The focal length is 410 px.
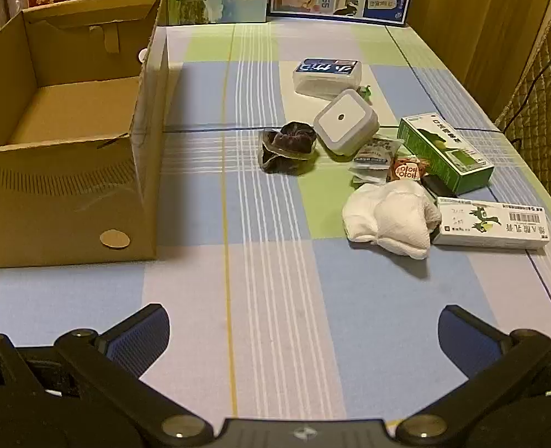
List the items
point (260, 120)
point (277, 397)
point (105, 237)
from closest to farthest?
point (277, 397)
point (105, 237)
point (260, 120)

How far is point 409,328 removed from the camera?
312mm

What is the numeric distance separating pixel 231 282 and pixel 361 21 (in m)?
0.64

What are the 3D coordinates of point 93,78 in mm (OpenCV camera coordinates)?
(-269, -207, 533)

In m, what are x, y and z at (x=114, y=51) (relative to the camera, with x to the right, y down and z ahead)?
(-0.228, -0.236, 0.508)

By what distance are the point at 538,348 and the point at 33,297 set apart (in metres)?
0.35

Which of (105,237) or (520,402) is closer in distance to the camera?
(520,402)

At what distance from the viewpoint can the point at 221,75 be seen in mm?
562

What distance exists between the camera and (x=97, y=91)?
1.701 ft

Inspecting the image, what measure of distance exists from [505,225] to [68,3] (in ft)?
1.93

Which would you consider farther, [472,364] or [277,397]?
[277,397]

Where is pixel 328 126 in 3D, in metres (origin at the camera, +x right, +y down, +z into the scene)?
(0.059, -0.110, 0.454)

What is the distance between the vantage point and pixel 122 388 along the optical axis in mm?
72

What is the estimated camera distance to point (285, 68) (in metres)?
0.58

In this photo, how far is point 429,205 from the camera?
1.123ft

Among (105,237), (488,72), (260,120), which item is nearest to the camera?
(105,237)

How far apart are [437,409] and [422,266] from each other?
310mm

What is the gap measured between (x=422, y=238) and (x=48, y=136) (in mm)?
437

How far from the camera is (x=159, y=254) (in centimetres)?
35.0

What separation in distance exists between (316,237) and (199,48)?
0.41m

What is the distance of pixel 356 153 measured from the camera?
1.511 ft

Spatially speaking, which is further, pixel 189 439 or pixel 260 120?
pixel 260 120

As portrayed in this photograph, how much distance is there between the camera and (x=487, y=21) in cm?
85.6
